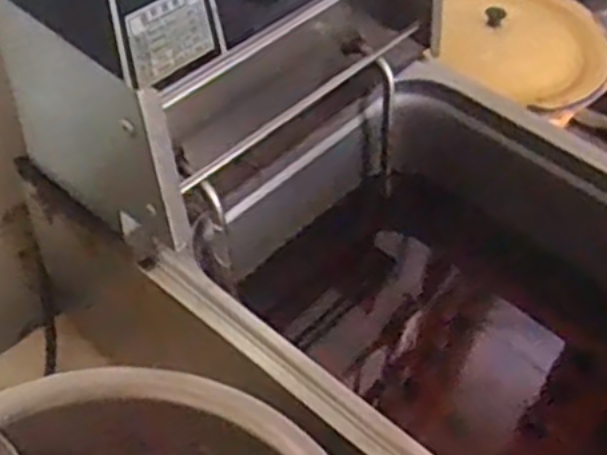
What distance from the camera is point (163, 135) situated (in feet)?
1.33

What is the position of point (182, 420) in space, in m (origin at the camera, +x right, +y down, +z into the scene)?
(-0.065, 0.104, 0.449)

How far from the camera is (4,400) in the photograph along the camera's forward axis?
0.42 m

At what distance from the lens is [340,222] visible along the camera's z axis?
0.75 meters

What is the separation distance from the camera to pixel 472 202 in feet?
2.09

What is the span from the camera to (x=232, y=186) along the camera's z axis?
526 mm

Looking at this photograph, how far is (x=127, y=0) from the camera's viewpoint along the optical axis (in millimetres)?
461

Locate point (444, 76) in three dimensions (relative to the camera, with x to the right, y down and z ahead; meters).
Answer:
(0.102, -0.109, 0.606)

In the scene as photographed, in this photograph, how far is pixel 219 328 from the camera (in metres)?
0.46

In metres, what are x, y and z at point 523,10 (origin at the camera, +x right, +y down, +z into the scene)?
(0.208, -0.205, 0.793)

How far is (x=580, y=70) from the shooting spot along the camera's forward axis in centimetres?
74.6

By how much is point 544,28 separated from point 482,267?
0.27 m

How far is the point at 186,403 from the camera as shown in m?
0.44

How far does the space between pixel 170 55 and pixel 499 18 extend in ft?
1.30

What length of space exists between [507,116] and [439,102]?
0.06m

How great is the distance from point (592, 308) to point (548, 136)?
0.13 m

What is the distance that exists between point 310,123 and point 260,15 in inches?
3.36
